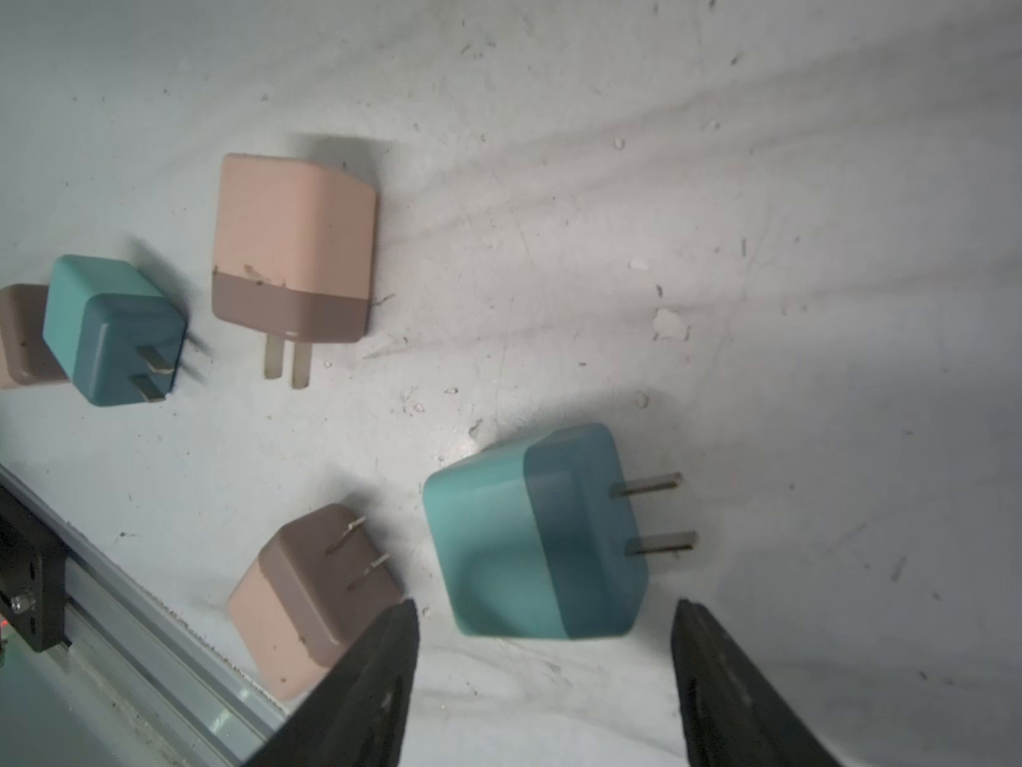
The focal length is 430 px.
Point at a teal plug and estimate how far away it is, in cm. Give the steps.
Position in the image: (115, 328)
Edge pixels: (101, 406), (125, 262)
Size in the image = √((125 − 101)² + (406 − 262)²) = 146 px
Real size ≈ 5.5 cm
Depth = focal length × real size ÷ size in the image = 430 × 5.5 ÷ 146 = 16.2 cm
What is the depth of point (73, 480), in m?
0.228
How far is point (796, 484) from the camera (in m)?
0.097
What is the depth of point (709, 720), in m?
0.082
